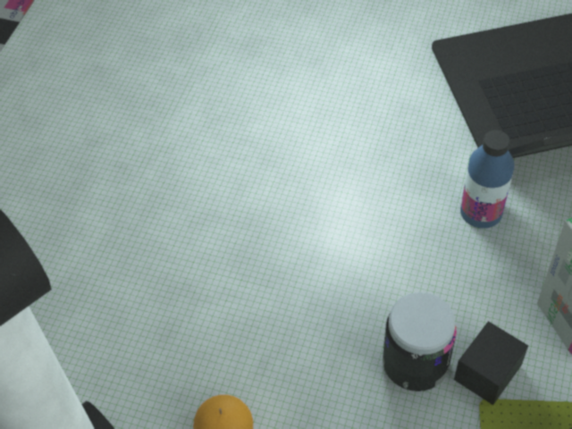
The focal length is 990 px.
Question: The box seen at (490, 362) is how far from the jar seen at (418, 341) (centimetres)? Just the number.
Answer: 10

Question: So how far away from us is the box seen at (490, 362) in this picture (centimetres)? Just the number.
Answer: 109

Question: does the bottle seen at (487, 181) sit further than 88 cm away from the lens
Reply YES or NO.
Answer: YES

Question: Depth of the jar seen at (418, 341) from the viewer (centimetres)? Just the number.
Answer: 105

Question: Give the 3D distance separating the surface at (231, 215) and the bottle seen at (487, 181). I need it in centimetres. Just the number.
Answer: 33

Question: How far from the camera would you say the surface at (440, 299) is (centimetres)? Just the number.
Answer: 108

Question: Find the real distance, not the image one, between the surface at (392, 336) and the surface at (464, 380). I need it in centimetres. Just the number.
Answer: 11

